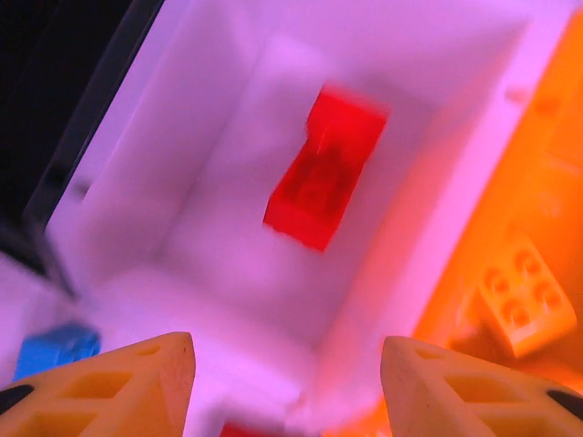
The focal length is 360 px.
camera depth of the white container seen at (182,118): 15.0 cm
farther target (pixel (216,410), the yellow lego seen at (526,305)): pixel (216,410)
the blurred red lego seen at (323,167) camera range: 16.5 cm
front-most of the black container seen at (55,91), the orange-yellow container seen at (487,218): the orange-yellow container
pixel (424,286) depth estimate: 10.7 cm
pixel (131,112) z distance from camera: 12.0 cm
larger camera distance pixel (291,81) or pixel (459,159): pixel (291,81)
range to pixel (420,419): 6.9 cm
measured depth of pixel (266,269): 18.9 cm
